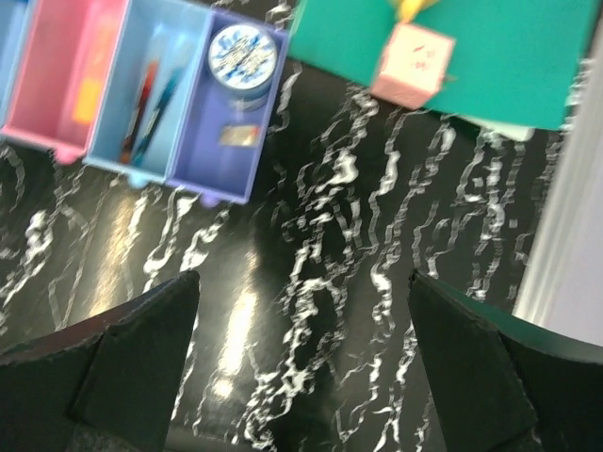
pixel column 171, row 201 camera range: 41 cm
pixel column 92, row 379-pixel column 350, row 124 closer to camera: pixel column 92, row 379
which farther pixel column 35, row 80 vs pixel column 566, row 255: pixel column 566, row 255
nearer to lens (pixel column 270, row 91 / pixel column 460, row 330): pixel column 460, row 330
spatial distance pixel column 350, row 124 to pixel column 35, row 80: 32 cm
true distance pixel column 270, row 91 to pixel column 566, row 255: 42 cm
